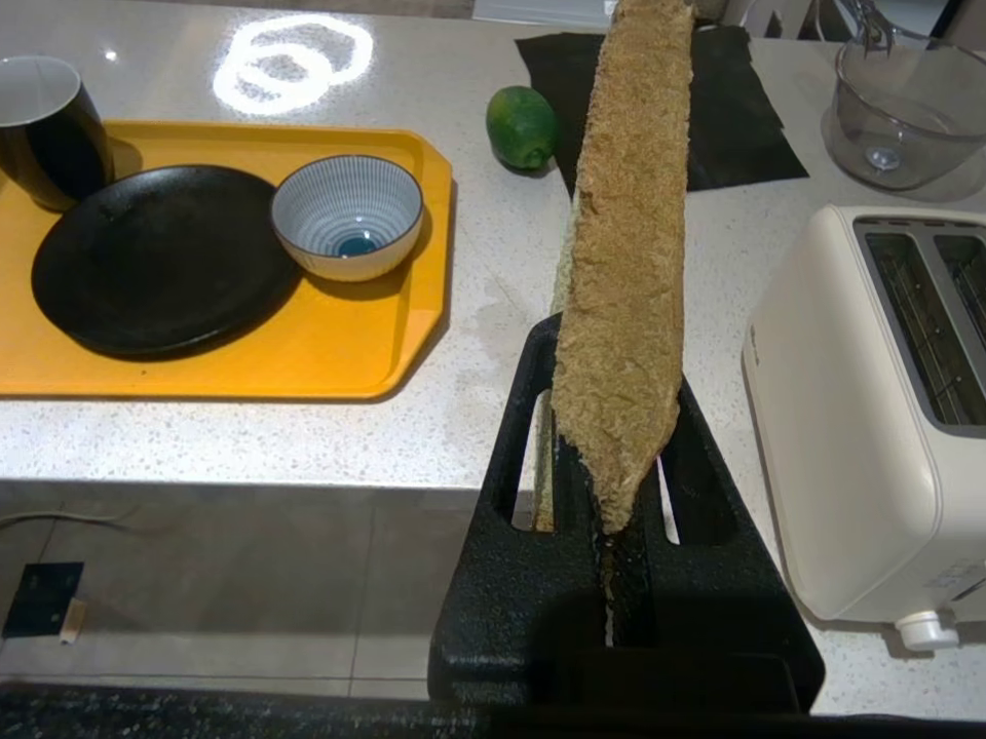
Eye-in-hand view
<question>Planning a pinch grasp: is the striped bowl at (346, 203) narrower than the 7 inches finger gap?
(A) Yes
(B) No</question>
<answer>(A) Yes</answer>
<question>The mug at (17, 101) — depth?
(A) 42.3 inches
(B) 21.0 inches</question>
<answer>(B) 21.0 inches</answer>
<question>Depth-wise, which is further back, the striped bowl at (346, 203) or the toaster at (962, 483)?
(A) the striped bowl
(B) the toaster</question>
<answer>(A) the striped bowl</answer>
